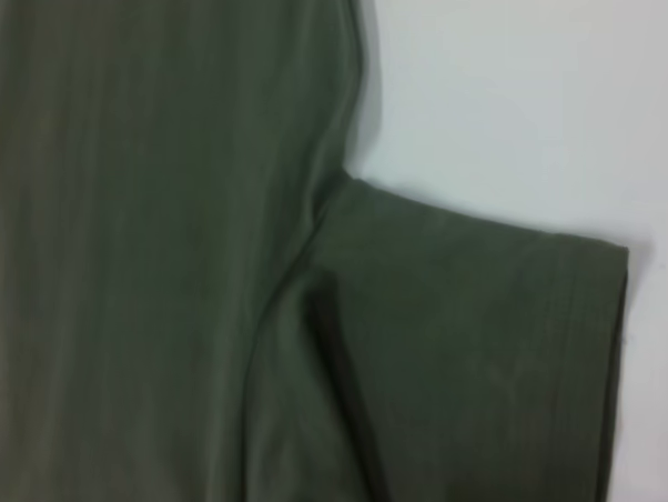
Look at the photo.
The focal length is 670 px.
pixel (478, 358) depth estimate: 21 cm.
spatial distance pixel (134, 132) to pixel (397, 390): 16 cm.
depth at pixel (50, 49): 32 cm.
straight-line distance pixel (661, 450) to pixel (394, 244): 10 cm.
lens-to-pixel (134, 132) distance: 29 cm.
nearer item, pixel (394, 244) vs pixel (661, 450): Pixel (661, 450).
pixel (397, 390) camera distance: 21 cm.
